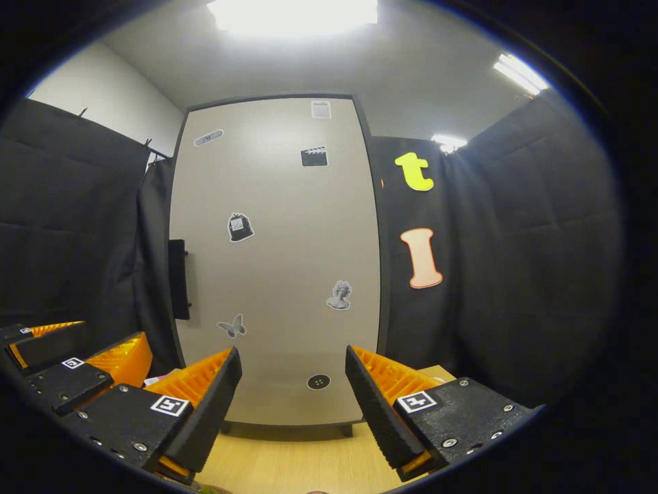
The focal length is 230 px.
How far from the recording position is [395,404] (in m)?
0.068

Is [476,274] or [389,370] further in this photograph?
[476,274]

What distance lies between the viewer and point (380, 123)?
1.283m

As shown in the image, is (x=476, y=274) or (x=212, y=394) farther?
(x=476, y=274)

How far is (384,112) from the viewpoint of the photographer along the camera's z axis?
50.74 inches

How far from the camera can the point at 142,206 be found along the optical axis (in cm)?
65.4

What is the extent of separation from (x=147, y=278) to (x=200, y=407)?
2.981ft

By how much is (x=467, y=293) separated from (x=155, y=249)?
129.4 centimetres

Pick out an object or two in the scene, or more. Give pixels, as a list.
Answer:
- handle (178,278)
- light wooden table (289,473)

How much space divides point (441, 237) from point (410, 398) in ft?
2.845

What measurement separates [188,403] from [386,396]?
91mm

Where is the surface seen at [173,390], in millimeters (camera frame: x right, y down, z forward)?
(-72, 81, 63)

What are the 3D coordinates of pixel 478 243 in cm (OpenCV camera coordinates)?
(67.3, -2.4, 80.6)

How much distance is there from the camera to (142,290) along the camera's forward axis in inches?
24.73

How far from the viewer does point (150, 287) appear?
65.0cm

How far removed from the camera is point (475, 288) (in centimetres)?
78.1

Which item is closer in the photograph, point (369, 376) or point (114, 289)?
point (369, 376)

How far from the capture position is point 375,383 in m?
0.093
